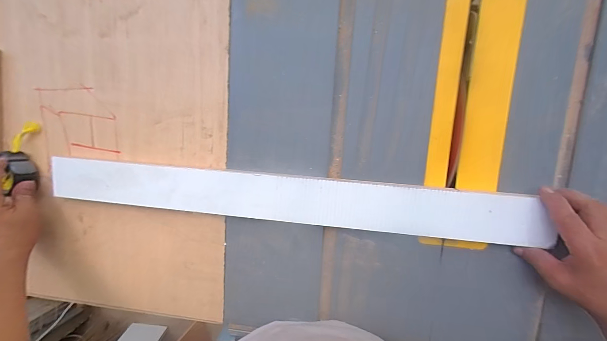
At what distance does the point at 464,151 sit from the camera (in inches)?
14.14

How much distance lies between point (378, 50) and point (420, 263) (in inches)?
12.07

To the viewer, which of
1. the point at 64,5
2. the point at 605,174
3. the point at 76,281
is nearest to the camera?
the point at 605,174

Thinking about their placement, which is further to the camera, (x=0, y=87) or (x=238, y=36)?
(x=0, y=87)

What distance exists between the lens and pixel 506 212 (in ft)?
1.14

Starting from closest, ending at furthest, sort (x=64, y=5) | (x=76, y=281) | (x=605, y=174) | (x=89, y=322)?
(x=605, y=174), (x=64, y=5), (x=76, y=281), (x=89, y=322)

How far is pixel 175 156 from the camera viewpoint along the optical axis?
414 millimetres

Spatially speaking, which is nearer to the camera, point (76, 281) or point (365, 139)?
point (365, 139)

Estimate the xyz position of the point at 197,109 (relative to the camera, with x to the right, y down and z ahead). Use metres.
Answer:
(-0.160, -0.091, 0.400)

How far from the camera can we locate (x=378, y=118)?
1.229 ft

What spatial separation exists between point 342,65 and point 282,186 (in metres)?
0.19

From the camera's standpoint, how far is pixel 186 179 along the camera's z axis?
0.40m

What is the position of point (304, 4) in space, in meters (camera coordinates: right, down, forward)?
(0.001, -0.224, 0.359)

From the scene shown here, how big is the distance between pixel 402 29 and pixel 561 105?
0.736ft

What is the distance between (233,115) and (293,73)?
0.354 feet

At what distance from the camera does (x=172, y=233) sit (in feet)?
1.42

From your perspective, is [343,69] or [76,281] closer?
[343,69]

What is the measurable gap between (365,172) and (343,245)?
0.12 metres

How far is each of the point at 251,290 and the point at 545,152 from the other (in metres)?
0.47

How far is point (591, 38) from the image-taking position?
0.34 metres

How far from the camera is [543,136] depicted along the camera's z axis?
350mm

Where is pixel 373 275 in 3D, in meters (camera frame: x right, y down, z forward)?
(0.104, 0.157, 0.399)

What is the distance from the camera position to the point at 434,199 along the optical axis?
355mm
